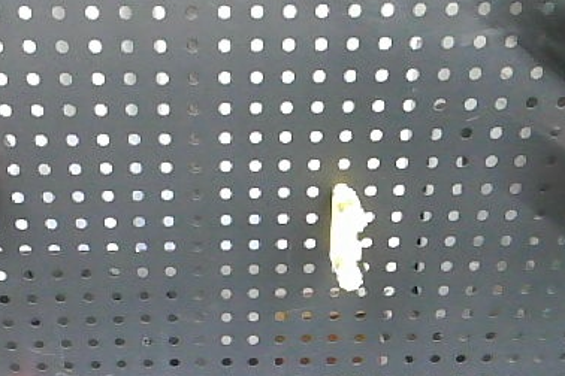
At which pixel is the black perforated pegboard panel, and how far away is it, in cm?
(100, 246), 40.8 cm
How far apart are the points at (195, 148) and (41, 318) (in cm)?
13.6
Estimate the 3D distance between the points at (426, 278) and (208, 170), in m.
0.141
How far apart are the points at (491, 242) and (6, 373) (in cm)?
29.5
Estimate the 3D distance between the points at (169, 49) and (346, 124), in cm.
9.8
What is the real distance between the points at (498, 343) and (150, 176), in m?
0.233
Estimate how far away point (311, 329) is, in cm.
43.6
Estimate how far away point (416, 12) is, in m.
0.361
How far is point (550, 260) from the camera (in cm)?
42.5
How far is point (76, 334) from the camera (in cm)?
43.3
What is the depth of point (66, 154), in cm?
38.2
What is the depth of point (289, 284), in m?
0.424
